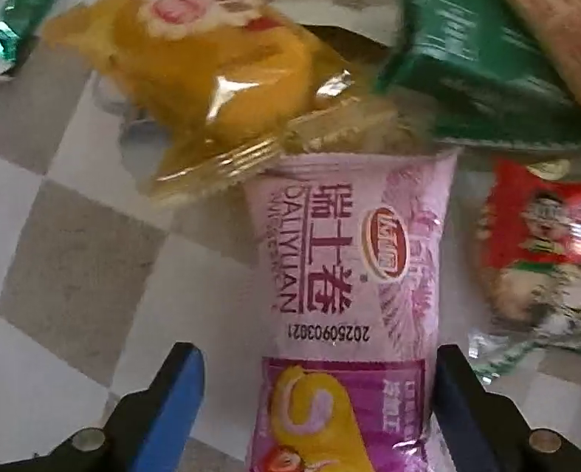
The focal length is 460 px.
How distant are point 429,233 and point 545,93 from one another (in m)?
0.058

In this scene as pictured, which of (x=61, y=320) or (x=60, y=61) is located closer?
(x=61, y=320)

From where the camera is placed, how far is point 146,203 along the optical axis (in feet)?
0.525

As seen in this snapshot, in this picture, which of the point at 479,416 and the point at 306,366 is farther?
the point at 306,366

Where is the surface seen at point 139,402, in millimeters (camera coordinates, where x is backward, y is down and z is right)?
(-88, 35, -32)

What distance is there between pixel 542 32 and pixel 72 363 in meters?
0.193

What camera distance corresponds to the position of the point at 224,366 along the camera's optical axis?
0.144m

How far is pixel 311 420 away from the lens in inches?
3.83

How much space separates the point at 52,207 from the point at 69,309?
0.141ft

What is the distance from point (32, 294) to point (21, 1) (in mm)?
140

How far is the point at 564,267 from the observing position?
0.109 metres

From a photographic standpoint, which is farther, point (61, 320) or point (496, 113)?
point (61, 320)

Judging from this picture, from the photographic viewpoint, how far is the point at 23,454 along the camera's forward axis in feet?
0.494

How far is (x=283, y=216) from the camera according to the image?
113 mm

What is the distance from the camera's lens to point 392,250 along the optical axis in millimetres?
105

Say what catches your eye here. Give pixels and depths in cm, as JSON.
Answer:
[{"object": "pink packet", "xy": [352, 303], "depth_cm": 10.3}]

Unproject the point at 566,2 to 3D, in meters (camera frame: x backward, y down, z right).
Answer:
(-0.096, -0.064, 0.075)

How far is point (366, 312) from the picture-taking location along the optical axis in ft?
0.333
